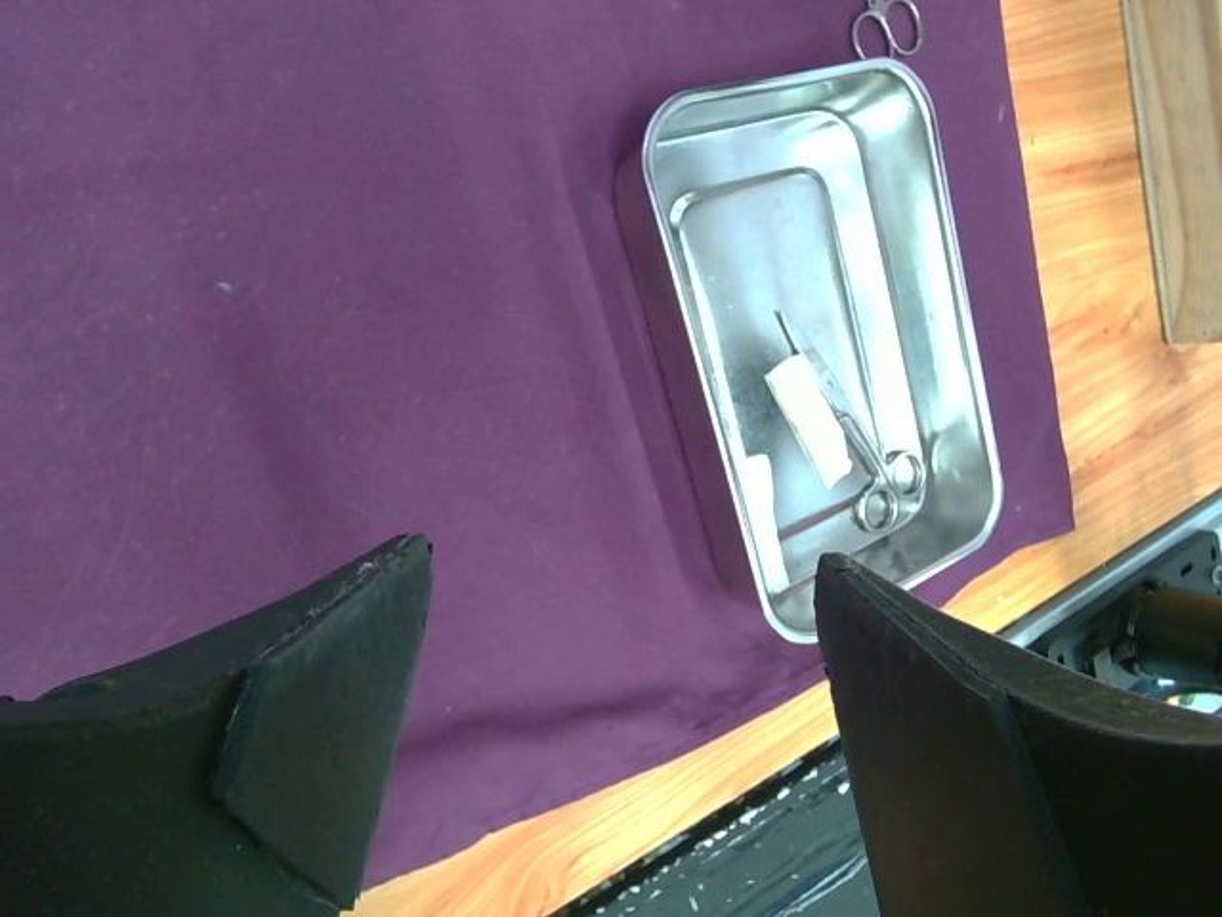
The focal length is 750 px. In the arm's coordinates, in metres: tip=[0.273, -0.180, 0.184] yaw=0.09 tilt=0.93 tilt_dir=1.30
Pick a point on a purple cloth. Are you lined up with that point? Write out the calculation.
Purple cloth: pixel (325, 316)
Going straight down, the gripper lands at: (446, 496)
Error right in the picture ≈ -0.047 m
Error up in the picture ≈ 0.069 m
Picture right, in the arm's axes = (cos(yaw), sin(yaw)) = (cos(0.09), sin(0.09)) = (0.996, 0.090)
Picture up, in the arm's axes = (-sin(yaw), cos(yaw)) = (-0.090, 0.996)
Move = error right × picture right + error up × picture up = -0.047 × (0.996, 0.090) + 0.069 × (-0.090, 0.996) = (-0.053, 0.064) m
New position = tip + move = (0.273, -0.180) + (-0.053, 0.064) = (0.220, -0.116) m
Distance to move = √((-0.053)² + 0.064²) = 0.083 m
Lined up (within 0.02 m)? 0.083 ≥ 0.02, so no
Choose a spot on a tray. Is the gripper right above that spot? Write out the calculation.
Tray: pixel (787, 195)
Going straight down, the gripper lands at: (446, 496)
Error right in the picture ≈ 0.163 m
Error up in the picture ≈ 0.147 m
Picture right, in the arm's axes = (cos(yaw), sin(yaw)) = (cos(0.09), sin(0.09)) = (0.996, 0.090)
Picture up, in the arm's axes = (-sin(yaw), cos(yaw)) = (-0.090, 0.996)
Move = error right × picture right + error up × picture up = 0.163 × (0.996, 0.090) + 0.147 × (-0.090, 0.996) = (0.149, 0.161) m
New position = tip + move = (0.273, -0.180) + (0.149, 0.161) = (0.422, -0.019) m
Distance to move = √(0.149² + 0.161²) = 0.219 m
Lined up (within 0.02 m)? 0.219 ≥ 0.02, so no
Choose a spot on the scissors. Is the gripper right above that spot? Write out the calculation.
Scissors: pixel (898, 476)
Going straight down, the gripper lands at: (446, 496)
Error right in the picture ≈ 0.247 m
Error up in the picture ≈ 0.009 m
Picture right, in the arm's axes = (cos(yaw), sin(yaw)) = (cos(0.09), sin(0.09)) = (0.996, 0.090)
Picture up, in the arm's axes = (-sin(yaw), cos(yaw)) = (-0.090, 0.996)
Move = error right × picture right + error up × picture up = 0.247 × (0.996, 0.090) + 0.009 × (-0.090, 0.996) = (0.245, 0.031) m
New position = tip + move = (0.273, -0.180) + (0.245, 0.031) = (0.518, -0.149) m
Distance to move = √(0.245² + 0.031²) = 0.247 m
Lined up (within 0.02 m)? 0.247 ≥ 0.02, so no
